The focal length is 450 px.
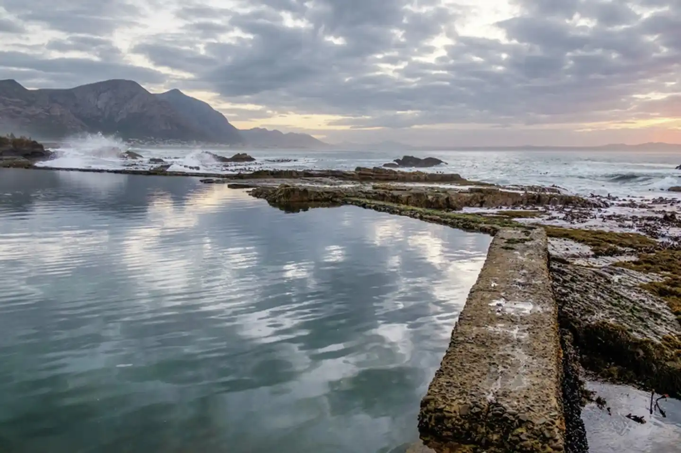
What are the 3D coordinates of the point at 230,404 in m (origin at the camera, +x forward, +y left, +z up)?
(5.75, 1.39, -2.25)

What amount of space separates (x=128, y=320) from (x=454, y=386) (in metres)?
6.01

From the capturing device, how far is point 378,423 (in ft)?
17.6

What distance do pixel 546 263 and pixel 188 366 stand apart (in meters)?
8.53

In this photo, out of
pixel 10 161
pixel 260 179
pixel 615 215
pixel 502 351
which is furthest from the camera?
pixel 10 161

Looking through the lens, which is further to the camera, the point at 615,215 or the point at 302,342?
the point at 615,215

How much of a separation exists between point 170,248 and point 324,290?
236 inches

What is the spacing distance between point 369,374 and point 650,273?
33.8 ft

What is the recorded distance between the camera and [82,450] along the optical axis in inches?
191

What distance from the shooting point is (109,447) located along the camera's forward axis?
4922mm

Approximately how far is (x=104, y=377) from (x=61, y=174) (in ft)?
155

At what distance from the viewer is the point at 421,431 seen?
4988 millimetres

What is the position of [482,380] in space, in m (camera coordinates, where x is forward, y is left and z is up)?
(5.21, -1.62, -1.77)

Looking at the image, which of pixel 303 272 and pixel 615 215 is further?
pixel 615 215

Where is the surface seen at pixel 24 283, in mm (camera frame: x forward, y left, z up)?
(10305, 7162, -1286)

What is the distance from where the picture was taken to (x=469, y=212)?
80.2 feet

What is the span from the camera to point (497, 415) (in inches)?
181

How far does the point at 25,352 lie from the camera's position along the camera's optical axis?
278 inches

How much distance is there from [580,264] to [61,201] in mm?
24871

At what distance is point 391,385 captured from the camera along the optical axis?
622 centimetres

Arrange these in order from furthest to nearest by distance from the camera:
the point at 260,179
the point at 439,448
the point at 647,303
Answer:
the point at 260,179 > the point at 647,303 > the point at 439,448

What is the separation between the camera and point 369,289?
10211mm
